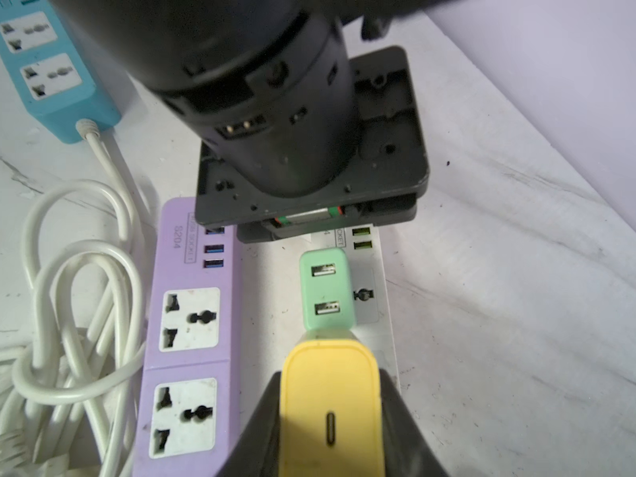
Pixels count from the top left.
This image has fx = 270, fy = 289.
Find the depth of the purple strip at (190, 322). That's 16.9 centimetres.
how far away is the mint-green adapter at (325, 289) from the camera in this shot Close to 13.7 centimetres.
What distance is the spot at (408, 456) from the camera at? Depth: 6.3 centimetres.
From the camera, how far is the yellow plug at (329, 425)? Looks like 7.3 centimetres.
Determine whether the spot at (589, 386) is located at a distance greater than 40 centimetres from the camera. no
Is the spot at (502, 425) less than 10 centimetres out from the lens? no
